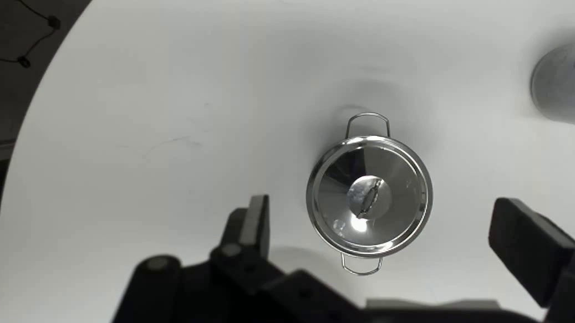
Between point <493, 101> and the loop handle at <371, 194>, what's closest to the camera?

The loop handle at <371, 194>, by the look of it.

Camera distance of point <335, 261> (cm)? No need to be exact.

Around 41 centimeters.

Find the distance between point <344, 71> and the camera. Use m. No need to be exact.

Approximately 0.38 meters.

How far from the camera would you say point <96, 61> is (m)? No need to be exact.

Looks like 0.39 meters.

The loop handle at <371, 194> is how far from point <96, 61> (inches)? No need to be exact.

The distance is about 11 inches.

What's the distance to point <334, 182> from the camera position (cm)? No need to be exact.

Point <334, 182> sits about 32 centimeters away.

